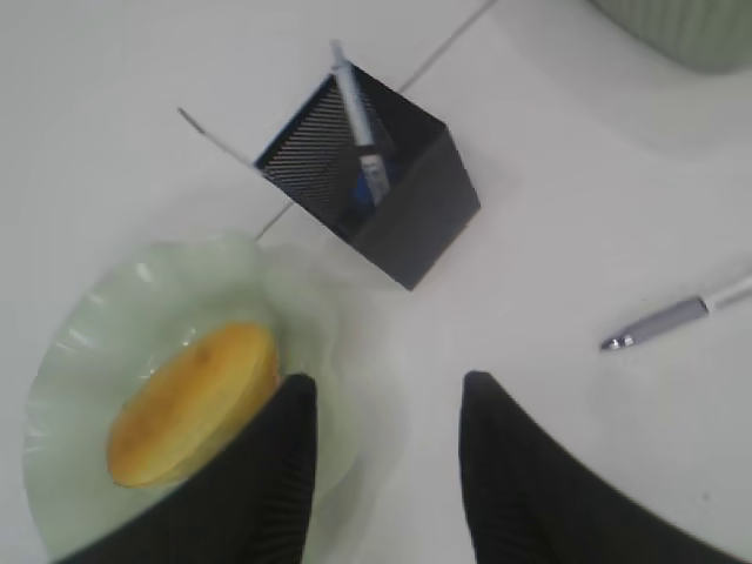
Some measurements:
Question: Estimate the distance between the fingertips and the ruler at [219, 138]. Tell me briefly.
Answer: Estimated at 14.2 inches.

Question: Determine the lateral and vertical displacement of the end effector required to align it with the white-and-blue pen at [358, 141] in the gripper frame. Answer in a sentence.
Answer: It's 0.5 inches to the left and 0.9 inches up in the gripper's frame.

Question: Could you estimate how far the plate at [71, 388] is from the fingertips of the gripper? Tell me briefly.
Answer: Around 12.3 inches to the plate at [71, 388].

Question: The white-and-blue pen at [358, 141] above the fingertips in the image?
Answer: Yes.

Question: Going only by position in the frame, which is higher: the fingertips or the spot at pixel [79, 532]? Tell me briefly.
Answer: The fingertips are higher in the frame.

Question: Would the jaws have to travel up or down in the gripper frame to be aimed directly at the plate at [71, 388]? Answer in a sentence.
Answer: In gripper coordinates, the vertical direction toward the plate at [71, 388] is down.

